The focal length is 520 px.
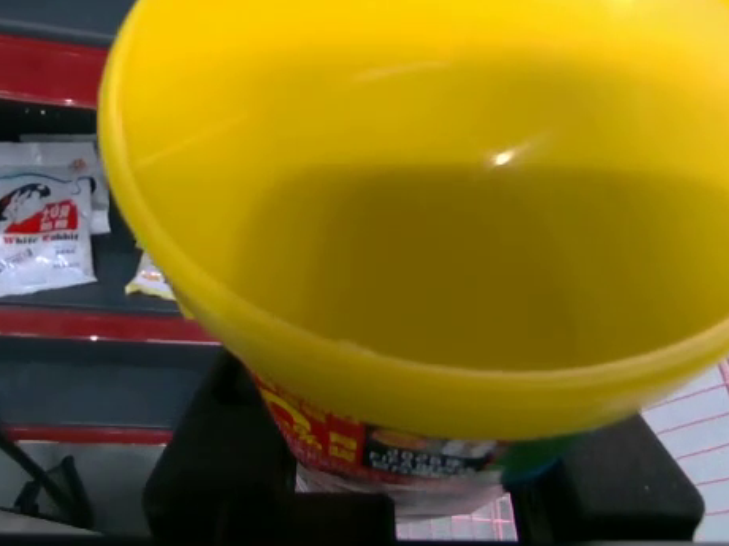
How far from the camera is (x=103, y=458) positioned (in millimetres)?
963

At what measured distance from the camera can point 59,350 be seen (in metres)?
0.971

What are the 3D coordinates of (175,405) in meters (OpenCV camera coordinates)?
(-0.356, 0.252, 0.967)

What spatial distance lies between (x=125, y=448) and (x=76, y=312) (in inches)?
17.61

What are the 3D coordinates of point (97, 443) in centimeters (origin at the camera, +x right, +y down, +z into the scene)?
(-50.7, 32.7, 96.9)

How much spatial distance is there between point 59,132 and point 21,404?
1.686 ft

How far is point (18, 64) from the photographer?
314 mm

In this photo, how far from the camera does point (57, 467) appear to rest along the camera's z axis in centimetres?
93.9

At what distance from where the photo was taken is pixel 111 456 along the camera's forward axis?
0.966 metres

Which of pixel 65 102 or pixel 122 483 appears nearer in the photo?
pixel 65 102

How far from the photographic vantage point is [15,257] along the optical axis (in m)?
0.634

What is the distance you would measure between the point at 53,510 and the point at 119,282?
21.64 inches

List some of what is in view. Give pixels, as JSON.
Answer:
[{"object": "held can", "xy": [479, 222]}]

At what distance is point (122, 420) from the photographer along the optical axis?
940mm

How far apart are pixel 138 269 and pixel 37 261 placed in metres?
0.124

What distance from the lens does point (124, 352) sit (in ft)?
3.250
